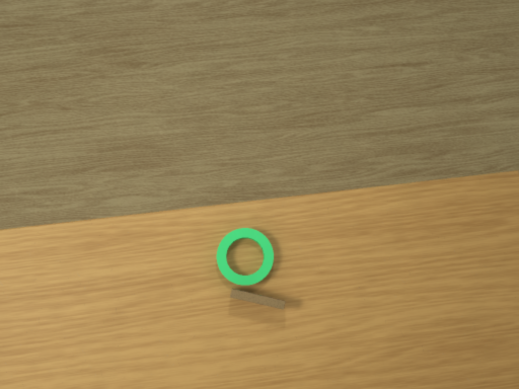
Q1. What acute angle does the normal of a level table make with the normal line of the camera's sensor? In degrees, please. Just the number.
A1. 10

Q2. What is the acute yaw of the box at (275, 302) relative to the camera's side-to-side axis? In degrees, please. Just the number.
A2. 13

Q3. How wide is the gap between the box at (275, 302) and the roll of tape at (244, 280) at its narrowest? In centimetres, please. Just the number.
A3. 1.0

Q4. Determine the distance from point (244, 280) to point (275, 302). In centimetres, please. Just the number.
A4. 7.6

